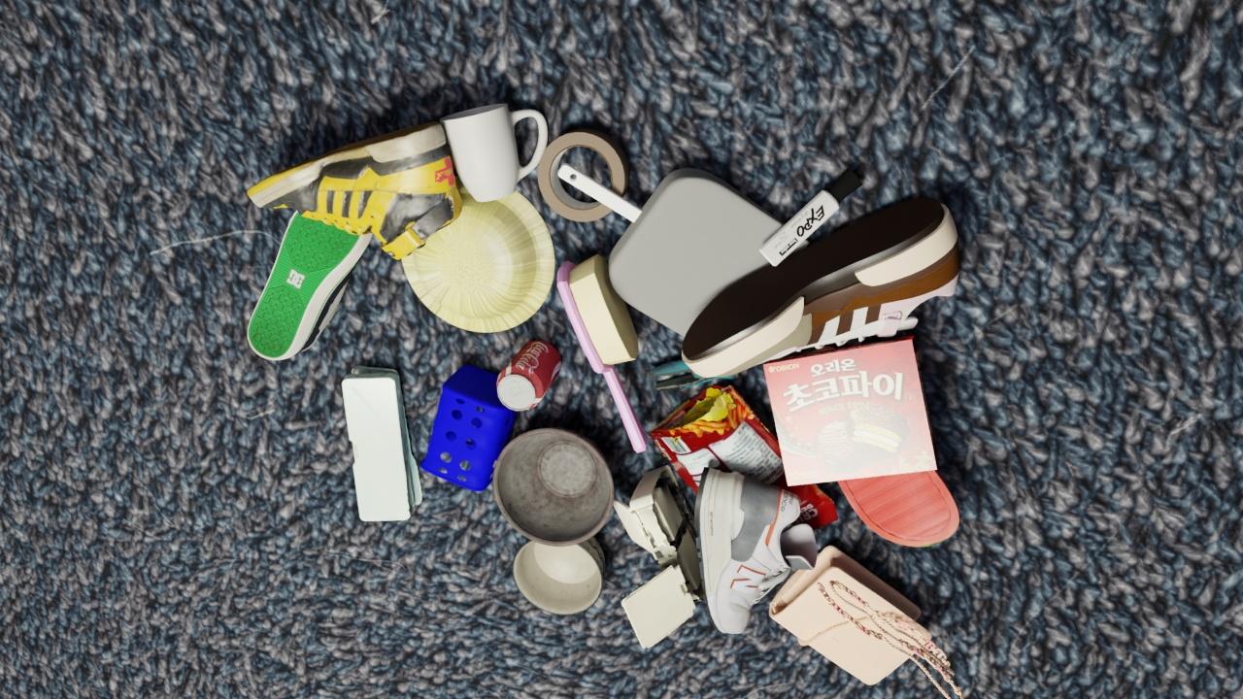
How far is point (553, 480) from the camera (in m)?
1.025
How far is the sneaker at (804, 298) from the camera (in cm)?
90.8
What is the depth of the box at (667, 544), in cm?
100.9
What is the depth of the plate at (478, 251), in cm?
100.1
